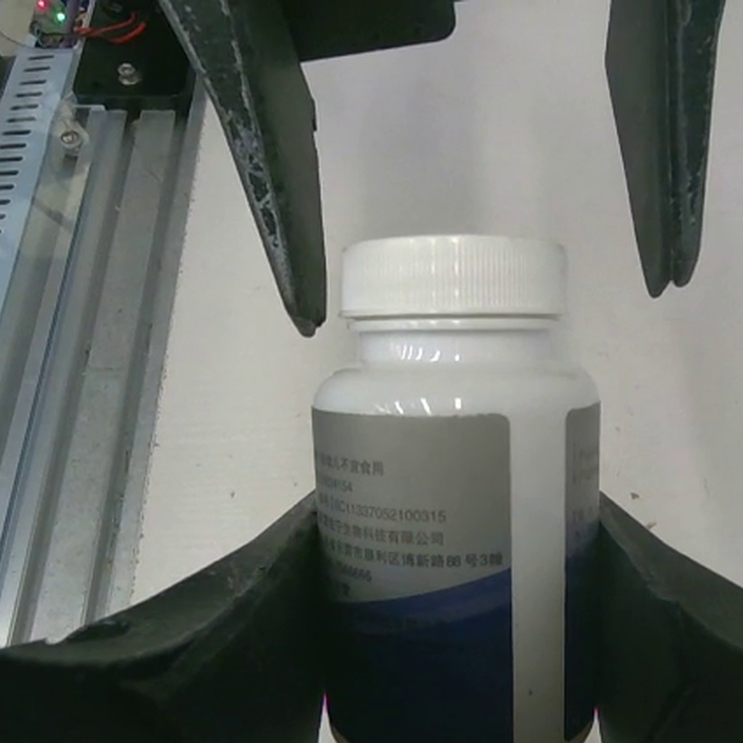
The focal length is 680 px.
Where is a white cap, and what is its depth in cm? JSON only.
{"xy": [409, 275], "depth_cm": 10.2}
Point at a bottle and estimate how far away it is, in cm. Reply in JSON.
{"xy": [456, 438], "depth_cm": 9.8}
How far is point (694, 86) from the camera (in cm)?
11.8
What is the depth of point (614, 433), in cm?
34.1
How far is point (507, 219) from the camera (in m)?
0.396
